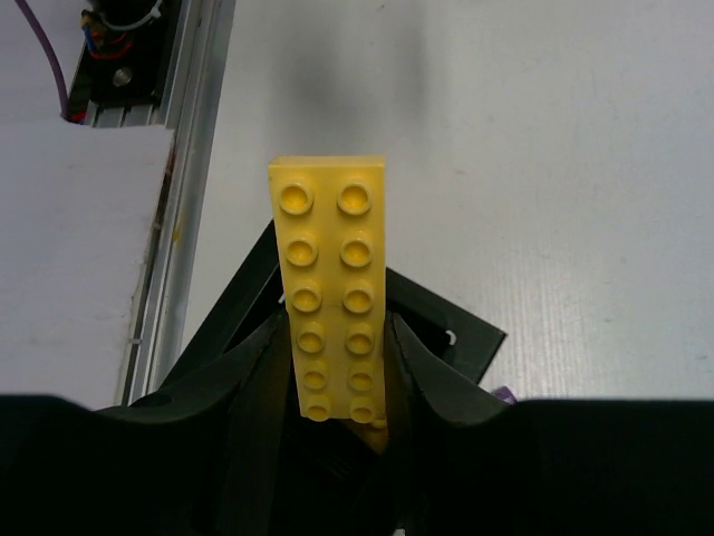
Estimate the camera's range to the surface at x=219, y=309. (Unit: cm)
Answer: About 18.1 centimeters.
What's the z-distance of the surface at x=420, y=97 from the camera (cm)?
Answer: About 34.1 centimeters from the camera.
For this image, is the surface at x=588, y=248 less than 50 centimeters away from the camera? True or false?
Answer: true
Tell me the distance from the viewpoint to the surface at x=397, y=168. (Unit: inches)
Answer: About 12.9 inches from the camera.
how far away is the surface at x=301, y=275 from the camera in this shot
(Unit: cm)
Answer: Roughly 13.2 centimeters from the viewpoint.
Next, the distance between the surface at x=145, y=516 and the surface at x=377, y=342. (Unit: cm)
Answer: About 9.5 centimeters apart.
